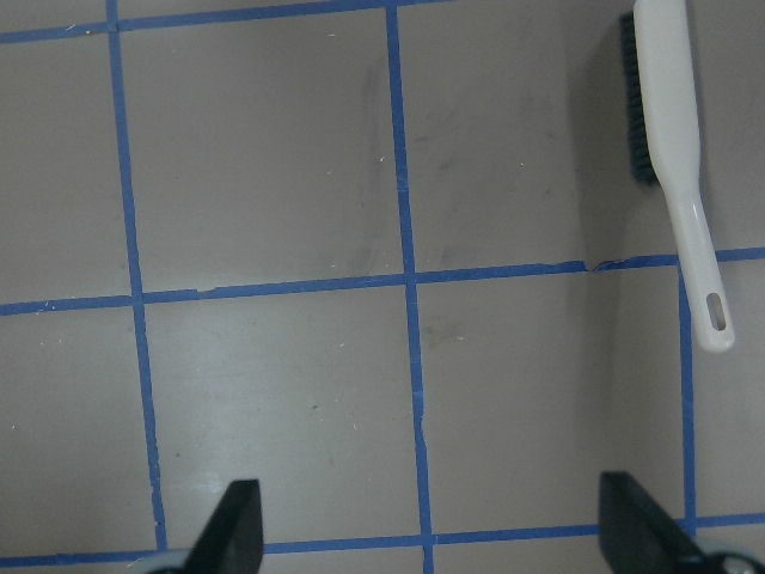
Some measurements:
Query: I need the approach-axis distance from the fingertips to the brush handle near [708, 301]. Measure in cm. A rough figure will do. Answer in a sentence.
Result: The brush handle near [708, 301] lies ahead of the gripper tips, along the gripper axis, by 25 cm.
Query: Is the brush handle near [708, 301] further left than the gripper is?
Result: no
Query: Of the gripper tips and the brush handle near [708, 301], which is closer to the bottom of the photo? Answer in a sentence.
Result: The gripper tips are nearer the bottom of the photo than the brush handle near [708, 301].
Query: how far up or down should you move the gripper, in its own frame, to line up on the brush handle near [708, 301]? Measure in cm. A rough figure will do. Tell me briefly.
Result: Shift 2 cm up.
